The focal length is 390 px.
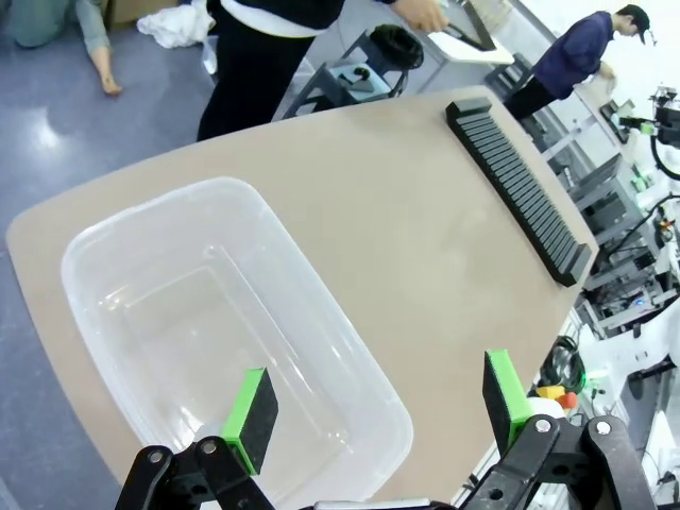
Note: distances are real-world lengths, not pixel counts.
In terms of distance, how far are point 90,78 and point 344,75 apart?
1.056m

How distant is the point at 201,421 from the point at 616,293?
341.0cm

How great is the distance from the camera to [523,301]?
0.914 m

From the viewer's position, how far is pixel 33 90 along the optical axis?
3.509 feet

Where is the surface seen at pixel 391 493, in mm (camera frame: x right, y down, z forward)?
(84, 321, 468)

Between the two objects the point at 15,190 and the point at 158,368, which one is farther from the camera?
the point at 15,190

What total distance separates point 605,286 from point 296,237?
3.191 meters

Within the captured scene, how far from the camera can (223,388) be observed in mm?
409

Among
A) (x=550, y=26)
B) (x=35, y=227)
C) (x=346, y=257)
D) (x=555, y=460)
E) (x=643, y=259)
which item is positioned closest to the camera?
(x=555, y=460)

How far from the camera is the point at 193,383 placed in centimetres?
39.4

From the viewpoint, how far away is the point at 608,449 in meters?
0.073

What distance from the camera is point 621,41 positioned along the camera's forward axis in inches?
114.43

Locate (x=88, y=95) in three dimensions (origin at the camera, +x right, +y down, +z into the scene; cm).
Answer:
(-96.2, -66.6, 121.4)

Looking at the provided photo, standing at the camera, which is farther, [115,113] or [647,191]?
[647,191]

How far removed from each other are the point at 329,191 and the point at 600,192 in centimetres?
310.3

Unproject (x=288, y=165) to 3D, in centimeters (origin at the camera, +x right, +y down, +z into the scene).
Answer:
(-7.5, -17.1, 65.5)

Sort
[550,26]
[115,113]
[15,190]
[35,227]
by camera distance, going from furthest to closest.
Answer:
[550,26] > [115,113] > [15,190] > [35,227]

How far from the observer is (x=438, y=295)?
73.6 centimetres

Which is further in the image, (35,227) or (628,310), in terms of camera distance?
(628,310)

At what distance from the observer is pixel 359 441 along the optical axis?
0.468 m

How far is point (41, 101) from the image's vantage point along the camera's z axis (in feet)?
3.557

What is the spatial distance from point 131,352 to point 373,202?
0.528 m

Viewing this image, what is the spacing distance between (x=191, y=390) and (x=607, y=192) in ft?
11.385
